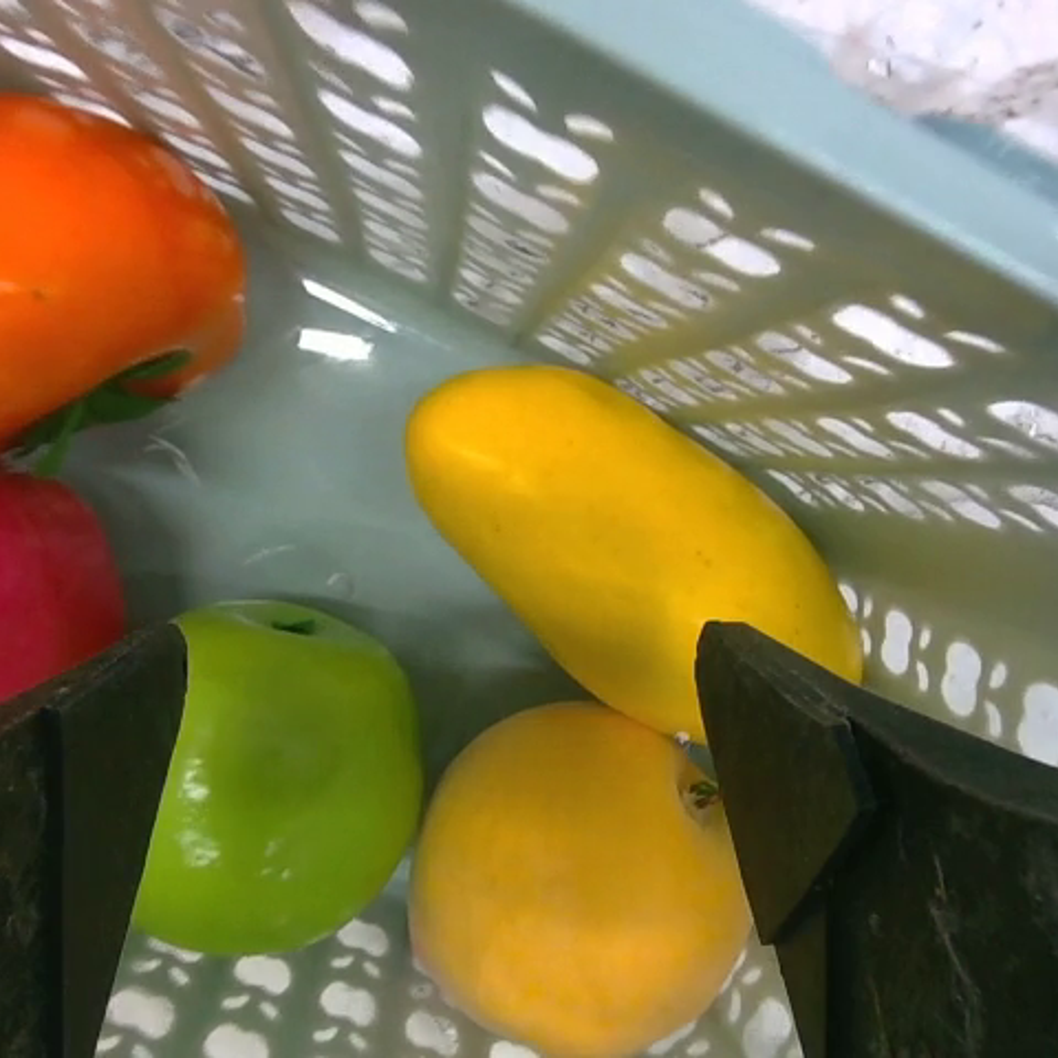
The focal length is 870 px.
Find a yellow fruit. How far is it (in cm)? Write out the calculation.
Location: (580, 915)
Edge pixels: (430, 806), (732, 964)
Size in the image = sqrt((732 - 430)**2 + (964 - 806)**2) = 341 px
Physical size ~ 7.1 cm
Depth = focal length * physical size / size in the image = 870 * 7.1 / 341 = 18.1 cm
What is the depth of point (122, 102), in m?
0.153
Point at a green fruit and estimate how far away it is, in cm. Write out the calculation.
Location: (292, 794)
Edge pixels: (264, 950), (314, 612)
Size in the image = sqrt((314 - 264)**2 + (950 - 612)**2) = 342 px
Physical size ~ 7.2 cm
Depth = focal length * physical size / size in the image = 870 * 7.2 / 342 = 18.3 cm
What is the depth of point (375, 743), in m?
0.185
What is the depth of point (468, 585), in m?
0.243
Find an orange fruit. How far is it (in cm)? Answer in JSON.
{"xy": [3, 252], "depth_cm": 14.3}
